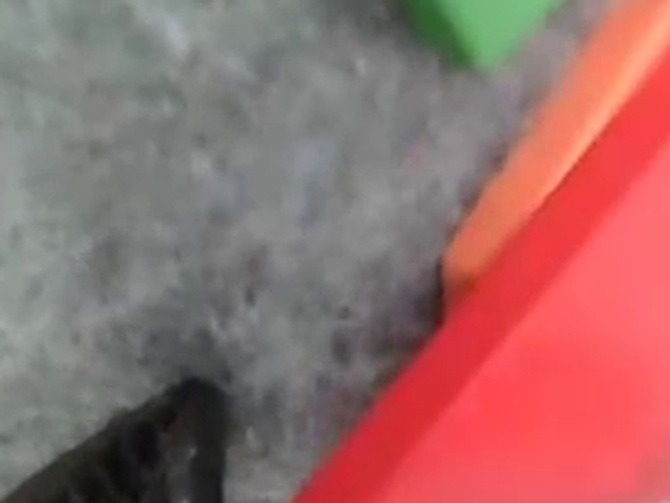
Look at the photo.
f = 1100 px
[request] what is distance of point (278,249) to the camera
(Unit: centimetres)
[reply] In camera coordinates, point (278,249) has a depth of 10.4 cm.
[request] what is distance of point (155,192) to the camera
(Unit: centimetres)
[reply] In camera coordinates, point (155,192) has a depth of 9.5 cm.
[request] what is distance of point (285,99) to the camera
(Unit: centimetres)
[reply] In camera coordinates, point (285,99) has a depth of 9.8 cm.
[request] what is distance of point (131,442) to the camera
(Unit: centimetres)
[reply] In camera coordinates, point (131,442) has a depth of 10.3 cm.
